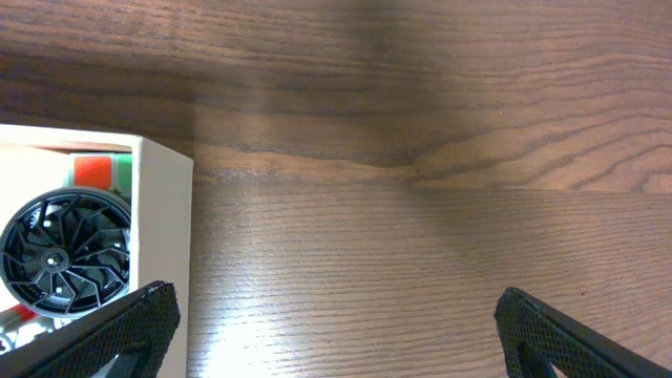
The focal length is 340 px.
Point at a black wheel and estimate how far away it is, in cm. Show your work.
Pixel: (66, 234)
Edges: (65, 188), (65, 317)
Size in the image = 317 − 188 = 129 px
Physical size ≈ 5.0 cm
Depth = focal length × physical size / size in the image = 340 × 5.0 / 129 = 13.2 cm
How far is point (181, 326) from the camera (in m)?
0.200
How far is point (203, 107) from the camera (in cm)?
22.0
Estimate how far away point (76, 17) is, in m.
0.204
